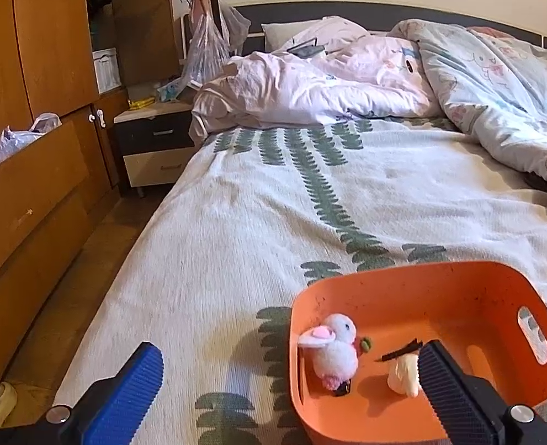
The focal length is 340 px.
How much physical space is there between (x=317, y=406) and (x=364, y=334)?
0.083m

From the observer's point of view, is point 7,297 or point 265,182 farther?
point 7,297

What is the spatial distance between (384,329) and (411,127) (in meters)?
0.739

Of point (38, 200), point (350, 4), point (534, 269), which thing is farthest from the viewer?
point (350, 4)

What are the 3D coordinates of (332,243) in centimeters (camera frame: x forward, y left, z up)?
(42.0, -7.3, -2.6)

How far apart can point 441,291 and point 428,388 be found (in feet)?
0.675

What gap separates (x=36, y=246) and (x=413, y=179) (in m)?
0.987

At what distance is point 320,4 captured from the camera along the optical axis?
1.391 meters

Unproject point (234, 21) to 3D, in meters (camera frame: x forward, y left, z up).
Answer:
(1.251, 0.168, 0.846)

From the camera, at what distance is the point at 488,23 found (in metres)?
1.314

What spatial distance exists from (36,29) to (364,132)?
1.193m

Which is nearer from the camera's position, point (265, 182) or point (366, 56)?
point (265, 182)

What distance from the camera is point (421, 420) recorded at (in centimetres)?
20.8

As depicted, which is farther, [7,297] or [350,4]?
[350,4]

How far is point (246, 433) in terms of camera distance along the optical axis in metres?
0.216

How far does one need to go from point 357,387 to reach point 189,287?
211mm

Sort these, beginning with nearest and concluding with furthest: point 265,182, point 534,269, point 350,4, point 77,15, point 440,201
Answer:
point 534,269 < point 440,201 < point 265,182 < point 77,15 < point 350,4

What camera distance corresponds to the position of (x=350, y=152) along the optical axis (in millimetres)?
703

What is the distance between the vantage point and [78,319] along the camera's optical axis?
0.923 meters

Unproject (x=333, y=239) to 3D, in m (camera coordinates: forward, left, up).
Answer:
(0.420, -0.074, -0.021)

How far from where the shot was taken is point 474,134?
0.730 m

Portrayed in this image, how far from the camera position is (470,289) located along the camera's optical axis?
268 millimetres

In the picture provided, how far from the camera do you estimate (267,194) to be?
1.750 ft
